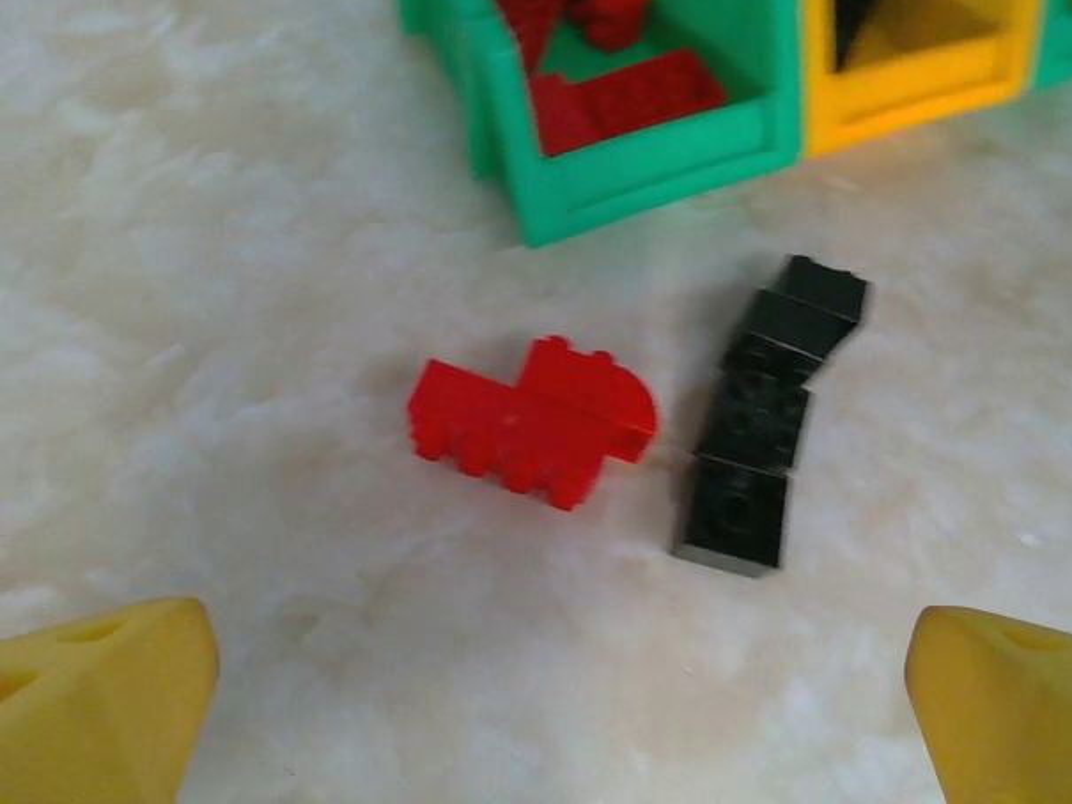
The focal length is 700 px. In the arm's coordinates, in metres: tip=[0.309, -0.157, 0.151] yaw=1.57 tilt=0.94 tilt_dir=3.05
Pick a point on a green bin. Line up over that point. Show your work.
Green bin: pixel (656, 174)
Where the gripper would land: (500, 696)
Error right in the image ≈ 0.047 m
Error up in the image ≈ 0.176 m
Image right, in the arm's axes = (cos(yaw), sin(yaw)) = (cos(1.57), sin(1.57)) = (0.001, 1.000)
Image up, in the arm's axes = (-sin(yaw), cos(yaw)) = (-1.000, 0.001)
Move = error right × image right + error up × image up = 0.047 × (0.001, 1.000) + 0.176 × (-1.000, 0.001) = (-0.176, 0.047) m
Target = tip + move = (0.309, -0.157) + (-0.176, 0.047) = (0.133, -0.110) m
Length of the move = √((-0.176)² + 0.047²) = 0.182 m
Lined up before the move (within 0.02 m)? 0.182 ≥ 0.02, so no
